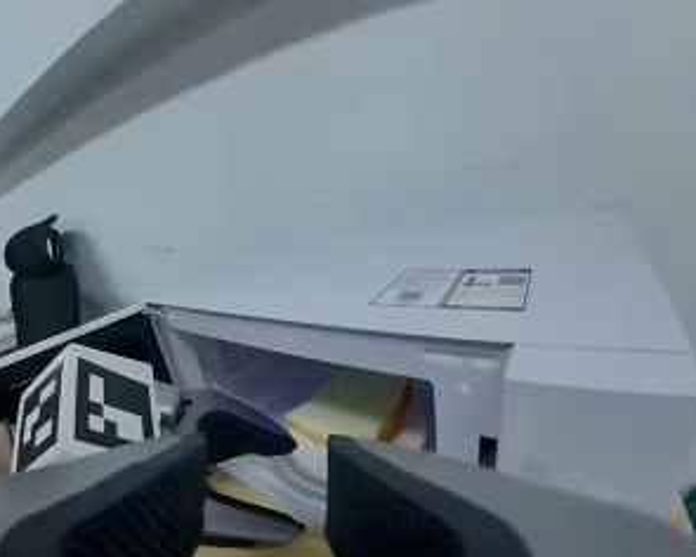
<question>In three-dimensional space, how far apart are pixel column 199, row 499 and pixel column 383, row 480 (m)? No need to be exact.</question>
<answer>0.06 m</answer>
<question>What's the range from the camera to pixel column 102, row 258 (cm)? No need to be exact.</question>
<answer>93 cm</answer>
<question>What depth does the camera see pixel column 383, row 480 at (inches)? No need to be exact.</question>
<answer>3 in</answer>
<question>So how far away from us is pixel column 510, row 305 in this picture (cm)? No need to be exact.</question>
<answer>20 cm</answer>
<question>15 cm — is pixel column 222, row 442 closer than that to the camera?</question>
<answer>No</answer>
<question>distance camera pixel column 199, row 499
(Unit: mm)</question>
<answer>95 mm</answer>
